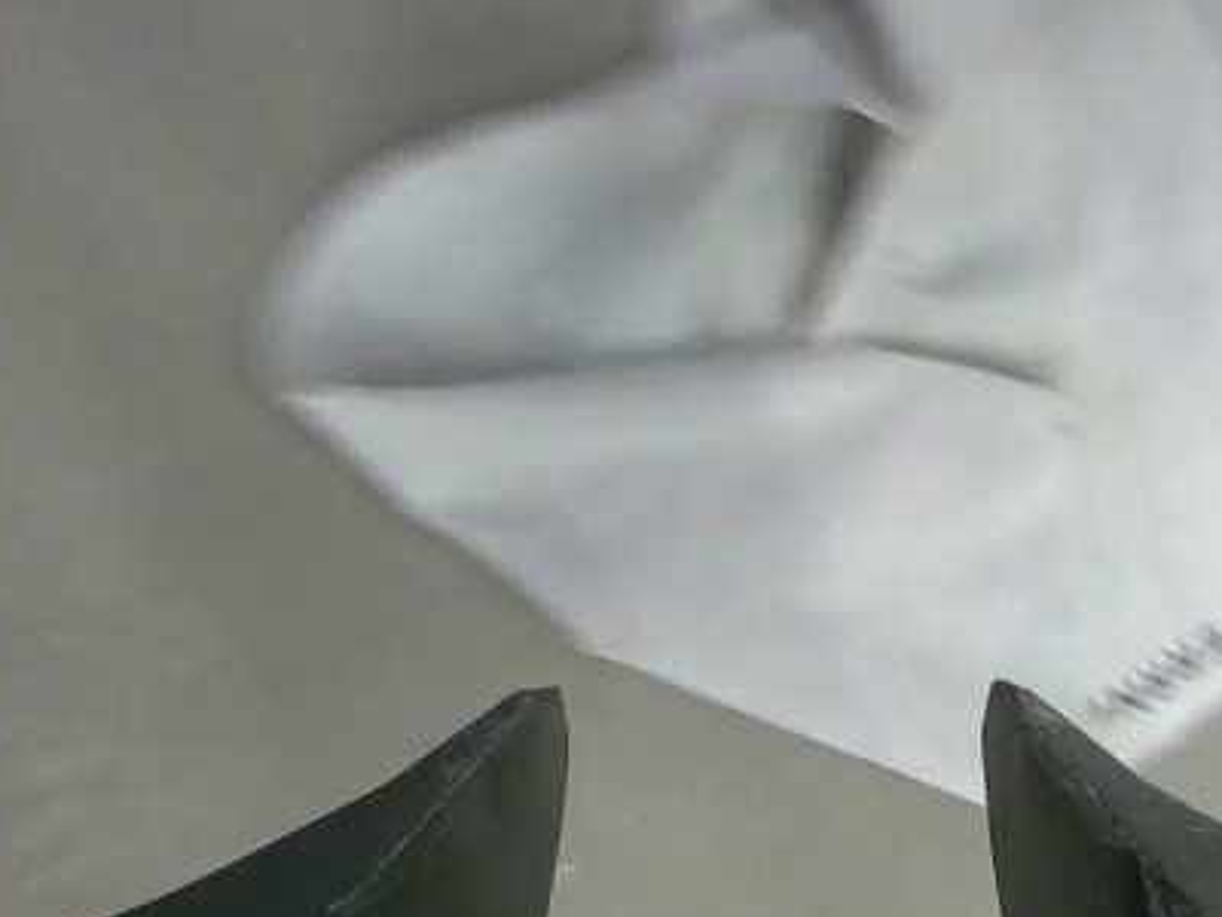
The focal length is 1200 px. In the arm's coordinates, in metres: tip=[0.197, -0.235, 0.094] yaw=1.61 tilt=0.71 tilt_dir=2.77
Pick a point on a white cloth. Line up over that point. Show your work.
White cloth: pixel (1177, 334)
Going straight down, the gripper lands at: (633, 573)
Offset right in the picture ≈ 0.115 m
Offset up in the picture ≈ 0.042 m
Picture right, in the arm's axes = (cos(yaw), sin(yaw)) = (cos(1.61), sin(1.61)) = (-0.039, 0.999)
Picture up, in the arm's axes = (-sin(yaw), cos(yaw)) = (-0.999, -0.039)
Move = offset right × picture right + offset up × picture up = 0.115 × (-0.039, 0.999) + 0.042 × (-0.999, -0.039) = (-0.046, 0.113) m
Goal = tip + move = (0.197, -0.235) + (-0.046, 0.113) = (0.151, -0.122) m
Length of the move = √((-0.046)² + 0.113²) = 0.122 m
Lined up before the move (within 0.02 m)? 0.122 ≥ 0.02, so no
